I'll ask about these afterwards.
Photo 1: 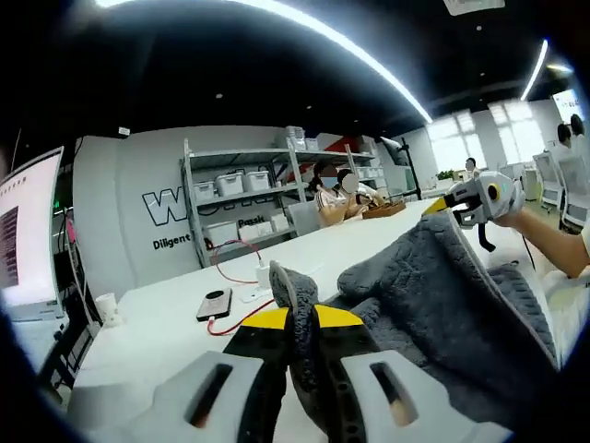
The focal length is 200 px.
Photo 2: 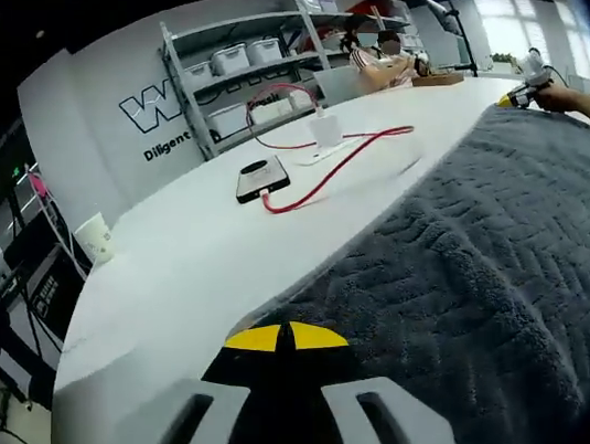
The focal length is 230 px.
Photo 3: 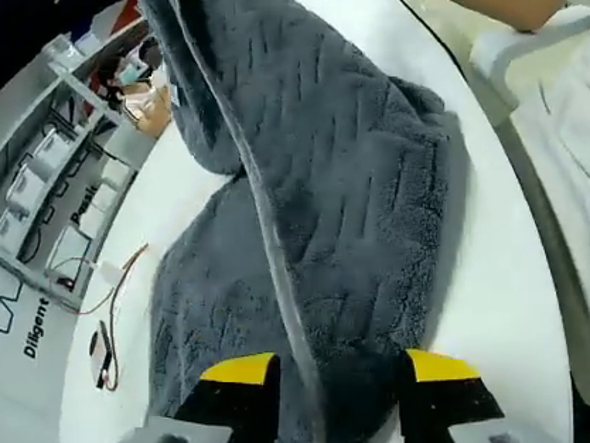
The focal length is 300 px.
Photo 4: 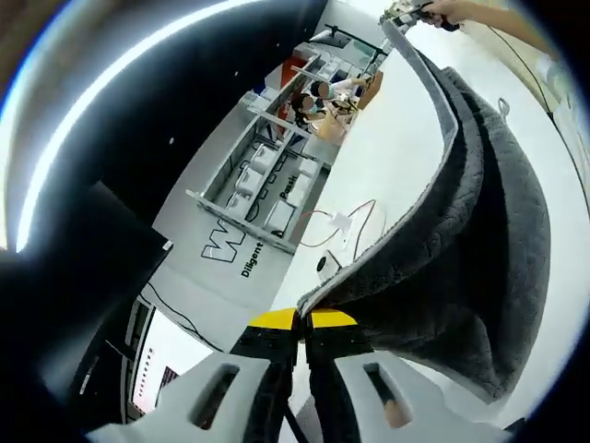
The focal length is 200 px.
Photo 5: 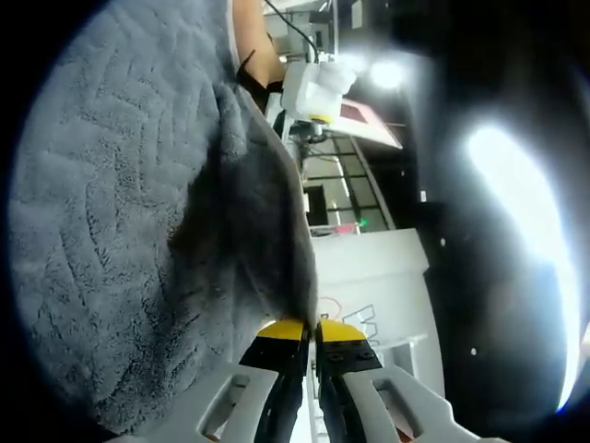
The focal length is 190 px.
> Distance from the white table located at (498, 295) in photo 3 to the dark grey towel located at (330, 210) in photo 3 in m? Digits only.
0.09
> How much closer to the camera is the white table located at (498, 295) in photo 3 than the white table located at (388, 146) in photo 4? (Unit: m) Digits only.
0.45
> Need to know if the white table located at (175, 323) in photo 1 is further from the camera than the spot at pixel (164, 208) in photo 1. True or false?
False
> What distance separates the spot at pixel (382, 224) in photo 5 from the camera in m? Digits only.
3.73
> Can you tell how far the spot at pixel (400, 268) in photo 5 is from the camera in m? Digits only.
2.54
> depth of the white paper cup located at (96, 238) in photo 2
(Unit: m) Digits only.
0.31
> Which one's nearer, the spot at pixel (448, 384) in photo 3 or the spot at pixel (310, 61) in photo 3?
spot at pixel (448, 384) in photo 3
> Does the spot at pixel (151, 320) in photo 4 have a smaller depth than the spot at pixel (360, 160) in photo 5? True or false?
True
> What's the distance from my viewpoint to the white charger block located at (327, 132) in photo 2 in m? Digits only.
0.39
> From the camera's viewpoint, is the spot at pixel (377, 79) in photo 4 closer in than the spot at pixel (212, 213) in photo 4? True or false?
True
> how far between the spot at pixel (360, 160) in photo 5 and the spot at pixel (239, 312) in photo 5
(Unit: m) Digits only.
5.27
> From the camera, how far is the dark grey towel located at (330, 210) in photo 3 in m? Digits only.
0.15
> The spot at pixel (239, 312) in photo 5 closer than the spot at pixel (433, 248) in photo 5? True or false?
True
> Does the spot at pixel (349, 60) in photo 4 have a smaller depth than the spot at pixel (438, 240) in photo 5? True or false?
False
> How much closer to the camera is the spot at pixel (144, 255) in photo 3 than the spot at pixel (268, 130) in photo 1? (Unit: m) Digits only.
2.85
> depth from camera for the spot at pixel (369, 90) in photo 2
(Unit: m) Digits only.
1.26
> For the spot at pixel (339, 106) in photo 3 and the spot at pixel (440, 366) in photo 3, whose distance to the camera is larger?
spot at pixel (339, 106) in photo 3
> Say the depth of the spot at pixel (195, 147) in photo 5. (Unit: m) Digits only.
0.10
